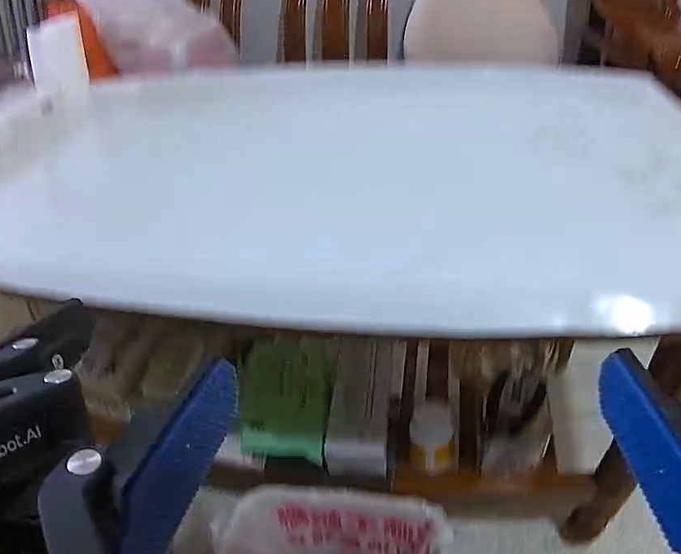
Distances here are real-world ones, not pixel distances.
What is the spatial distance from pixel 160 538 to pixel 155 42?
1208mm

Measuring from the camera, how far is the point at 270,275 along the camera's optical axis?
0.30 meters

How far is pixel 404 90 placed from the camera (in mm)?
549

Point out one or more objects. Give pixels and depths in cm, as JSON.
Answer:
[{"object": "white tabletop", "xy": [341, 206], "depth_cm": 35.7}]

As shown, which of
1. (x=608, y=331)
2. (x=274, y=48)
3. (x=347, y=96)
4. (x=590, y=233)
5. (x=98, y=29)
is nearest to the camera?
(x=608, y=331)

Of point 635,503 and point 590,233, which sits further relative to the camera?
point 635,503

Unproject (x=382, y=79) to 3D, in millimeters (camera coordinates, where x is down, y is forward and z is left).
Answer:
(-246, 591, -48)

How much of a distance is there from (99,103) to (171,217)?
39.8 centimetres

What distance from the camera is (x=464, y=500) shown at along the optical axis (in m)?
0.53

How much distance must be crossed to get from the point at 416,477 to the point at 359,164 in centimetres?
35.8

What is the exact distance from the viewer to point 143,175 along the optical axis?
0.43 m

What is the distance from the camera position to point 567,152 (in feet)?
1.29

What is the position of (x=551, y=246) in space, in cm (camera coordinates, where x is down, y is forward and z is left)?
(-1.8, 29.8, -13.3)

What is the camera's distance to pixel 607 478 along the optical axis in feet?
1.55

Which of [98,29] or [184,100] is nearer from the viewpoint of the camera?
[184,100]

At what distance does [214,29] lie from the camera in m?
1.19

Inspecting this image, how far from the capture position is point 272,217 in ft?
1.16

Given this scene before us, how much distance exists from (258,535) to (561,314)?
0.41 m
